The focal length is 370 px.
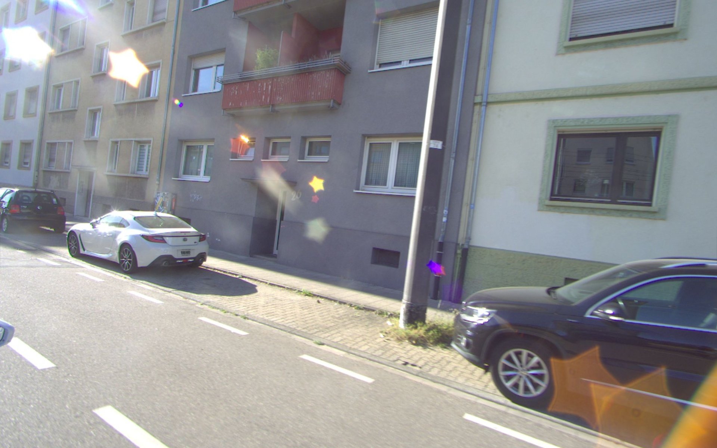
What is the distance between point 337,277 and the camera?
993 centimetres

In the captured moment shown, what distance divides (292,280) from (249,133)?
5672 mm

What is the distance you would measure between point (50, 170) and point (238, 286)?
63.7 ft

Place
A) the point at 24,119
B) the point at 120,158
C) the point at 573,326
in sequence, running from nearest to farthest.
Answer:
the point at 573,326 → the point at 120,158 → the point at 24,119

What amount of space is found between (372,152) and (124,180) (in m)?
12.5

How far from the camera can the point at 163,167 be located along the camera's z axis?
1487 cm

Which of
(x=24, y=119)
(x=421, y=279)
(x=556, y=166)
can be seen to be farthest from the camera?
(x=24, y=119)

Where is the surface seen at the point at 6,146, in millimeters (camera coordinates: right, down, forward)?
(-23883, -5701, 24891)

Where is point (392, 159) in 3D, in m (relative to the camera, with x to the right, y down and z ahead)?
(0.86, -1.89, 9.65)

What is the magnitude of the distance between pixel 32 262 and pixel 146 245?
279cm

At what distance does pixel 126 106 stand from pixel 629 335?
19.6m

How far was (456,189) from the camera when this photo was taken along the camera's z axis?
8454 mm

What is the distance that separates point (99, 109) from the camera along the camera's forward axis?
58.8ft

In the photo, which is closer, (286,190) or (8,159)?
(286,190)

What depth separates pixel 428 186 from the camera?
5746 millimetres

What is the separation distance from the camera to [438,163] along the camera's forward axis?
5.72m

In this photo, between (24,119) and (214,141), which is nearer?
(214,141)

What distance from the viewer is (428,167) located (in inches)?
226

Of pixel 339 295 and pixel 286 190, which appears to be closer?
pixel 339 295

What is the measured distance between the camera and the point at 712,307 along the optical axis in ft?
12.6

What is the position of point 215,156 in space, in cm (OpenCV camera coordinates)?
(-511, -263, 1301)

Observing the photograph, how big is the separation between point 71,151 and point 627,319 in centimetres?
2422

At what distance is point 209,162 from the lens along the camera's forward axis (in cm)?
1395
